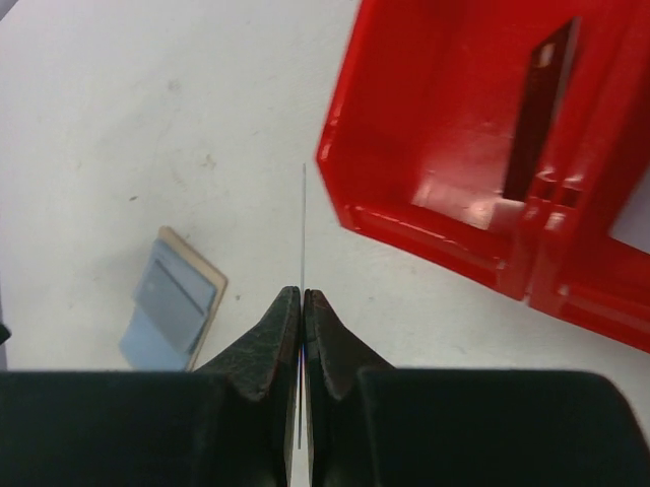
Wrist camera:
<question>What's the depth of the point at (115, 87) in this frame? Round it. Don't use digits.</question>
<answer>forty-nine centimetres</answer>
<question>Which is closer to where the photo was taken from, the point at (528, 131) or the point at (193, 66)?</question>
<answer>the point at (528, 131)</answer>
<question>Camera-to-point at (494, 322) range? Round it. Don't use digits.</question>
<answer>twenty-seven centimetres</answer>
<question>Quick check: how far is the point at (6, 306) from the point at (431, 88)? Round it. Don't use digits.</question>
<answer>seventy-two centimetres</answer>
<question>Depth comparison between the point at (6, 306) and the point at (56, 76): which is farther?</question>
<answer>the point at (6, 306)</answer>
